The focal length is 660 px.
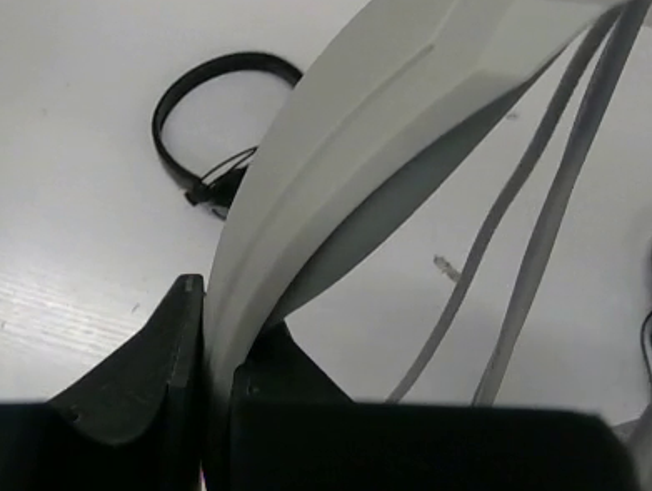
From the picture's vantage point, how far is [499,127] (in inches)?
25.33

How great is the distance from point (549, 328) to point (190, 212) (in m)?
0.34

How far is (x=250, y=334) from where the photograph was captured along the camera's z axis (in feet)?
0.32

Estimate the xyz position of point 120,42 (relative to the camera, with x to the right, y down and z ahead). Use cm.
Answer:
(-19.0, -18.8, 58.4)

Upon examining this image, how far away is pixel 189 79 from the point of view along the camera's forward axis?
57.2 centimetres

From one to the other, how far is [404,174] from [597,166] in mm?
620

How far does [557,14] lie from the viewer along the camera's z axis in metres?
0.08

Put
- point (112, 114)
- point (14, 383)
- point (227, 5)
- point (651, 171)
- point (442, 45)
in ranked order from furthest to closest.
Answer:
point (651, 171) → point (227, 5) → point (112, 114) → point (14, 383) → point (442, 45)

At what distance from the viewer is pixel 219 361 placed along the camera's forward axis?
9.8 centimetres

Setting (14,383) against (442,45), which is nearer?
(442,45)

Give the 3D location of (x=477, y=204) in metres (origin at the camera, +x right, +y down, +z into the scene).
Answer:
(0.139, -0.038, 0.623)

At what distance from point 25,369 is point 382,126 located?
0.52 m

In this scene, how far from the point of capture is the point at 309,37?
2.045ft

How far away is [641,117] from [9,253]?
61.0cm

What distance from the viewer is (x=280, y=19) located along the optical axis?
2.038 feet

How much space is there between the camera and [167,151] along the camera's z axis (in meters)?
0.57

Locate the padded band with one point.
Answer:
[421,32]

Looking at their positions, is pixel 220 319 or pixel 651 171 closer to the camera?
pixel 220 319
